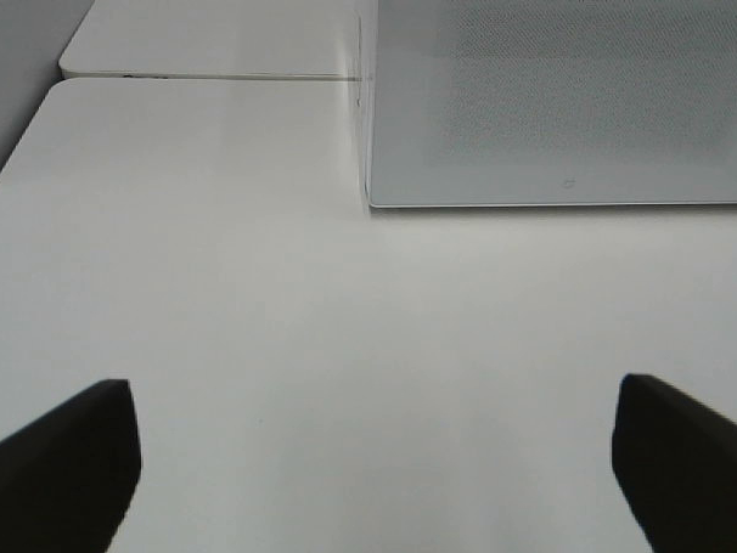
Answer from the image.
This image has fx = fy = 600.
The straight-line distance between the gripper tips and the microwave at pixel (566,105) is 392 mm.
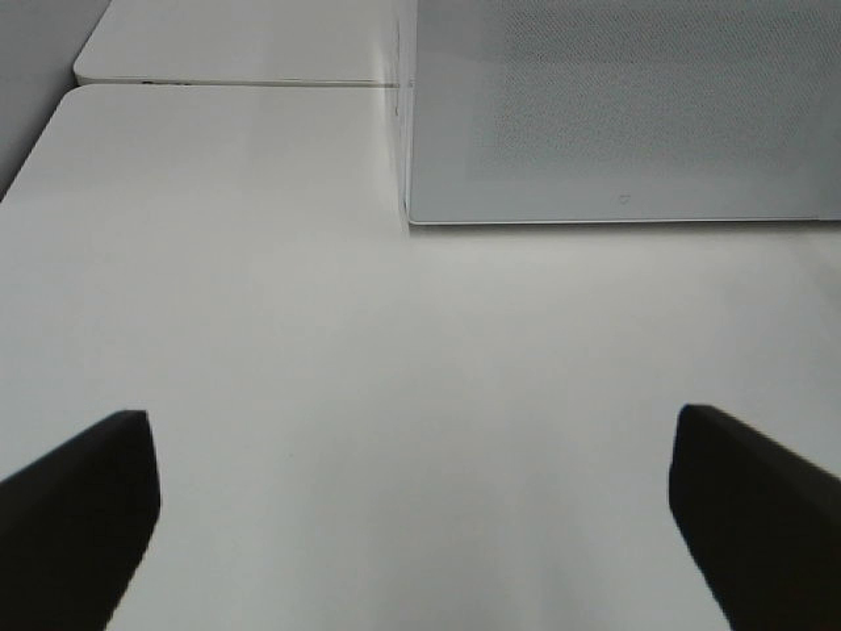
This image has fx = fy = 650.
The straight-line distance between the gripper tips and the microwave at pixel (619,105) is 390 mm.
